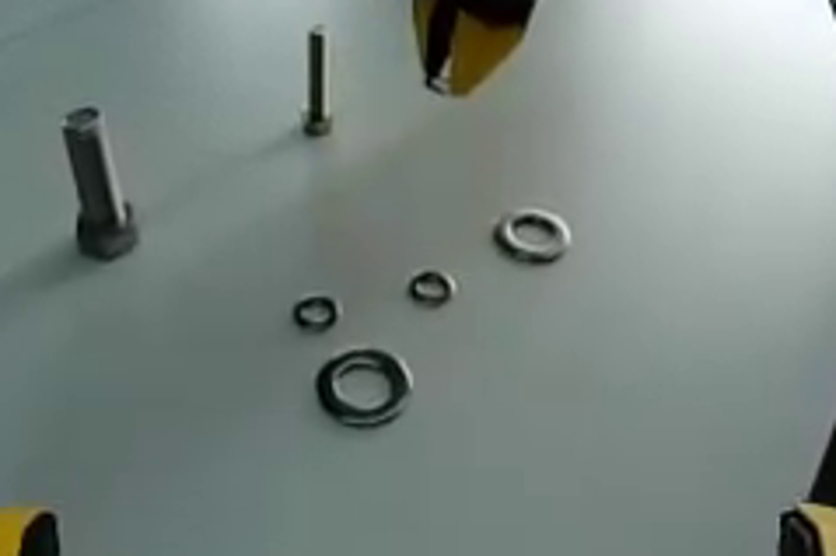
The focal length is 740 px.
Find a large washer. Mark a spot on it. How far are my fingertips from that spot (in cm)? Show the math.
Where the fingertips would meet: at (415, 549), depth: about 11.6 cm
Large washer: at (362, 386), depth: about 27.0 cm
Forward = object depth - fingertip depth = 27.0 - 11.6 = 15.4 cm
Right of the fingertips: about -1.6 cm
Down from the fingertips: about 1.0 cm
Total distance = sqrt(forward^2 + right^2 + down^2) = sqrt(15.4^2 + (-1.6)^2 + 1.0^2) = 15.5 cm
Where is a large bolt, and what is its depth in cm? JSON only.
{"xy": [96, 187], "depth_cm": 29.9}
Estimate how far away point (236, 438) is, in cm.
24.8
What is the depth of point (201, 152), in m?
0.39
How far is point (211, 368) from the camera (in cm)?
27.2
